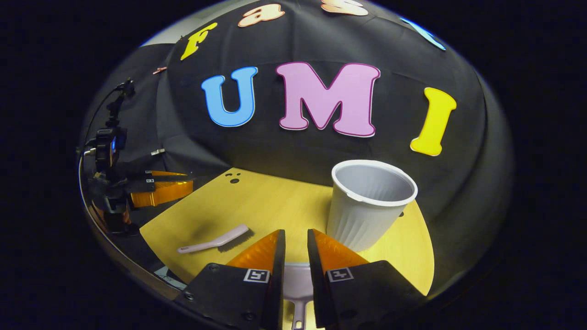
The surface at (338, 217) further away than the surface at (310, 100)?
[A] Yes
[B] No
B
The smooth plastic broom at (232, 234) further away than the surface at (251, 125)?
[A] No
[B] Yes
A
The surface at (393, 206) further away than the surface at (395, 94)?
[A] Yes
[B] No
B
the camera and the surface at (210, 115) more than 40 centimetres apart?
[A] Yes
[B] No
A
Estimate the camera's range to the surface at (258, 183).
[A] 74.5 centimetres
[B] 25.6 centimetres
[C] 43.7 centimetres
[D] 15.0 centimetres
A
